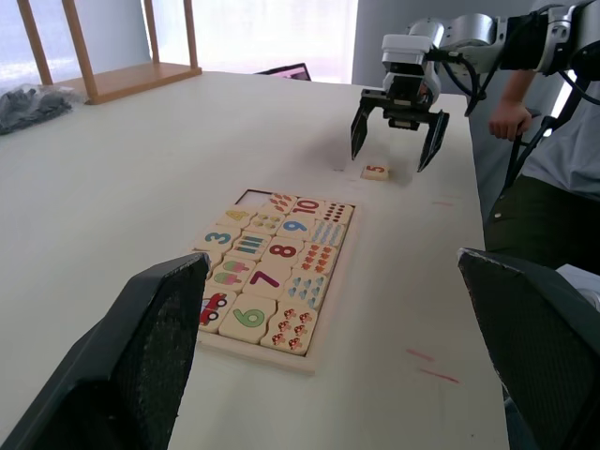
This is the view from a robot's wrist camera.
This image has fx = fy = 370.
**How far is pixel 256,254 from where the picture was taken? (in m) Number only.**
0.287

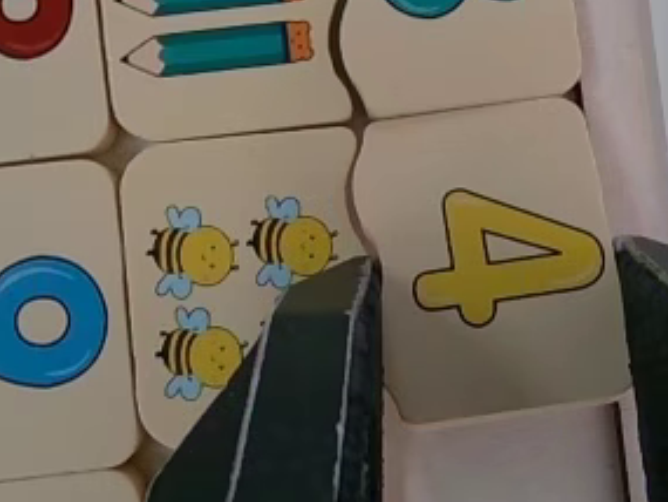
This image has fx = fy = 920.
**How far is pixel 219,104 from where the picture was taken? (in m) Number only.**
0.105

